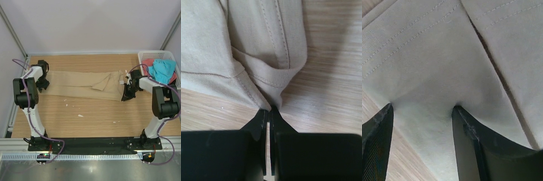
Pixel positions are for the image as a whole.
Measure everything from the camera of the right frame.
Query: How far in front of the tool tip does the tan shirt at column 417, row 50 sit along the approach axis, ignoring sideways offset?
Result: 2.3 centimetres.
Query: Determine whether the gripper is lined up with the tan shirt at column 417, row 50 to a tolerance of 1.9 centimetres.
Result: No.
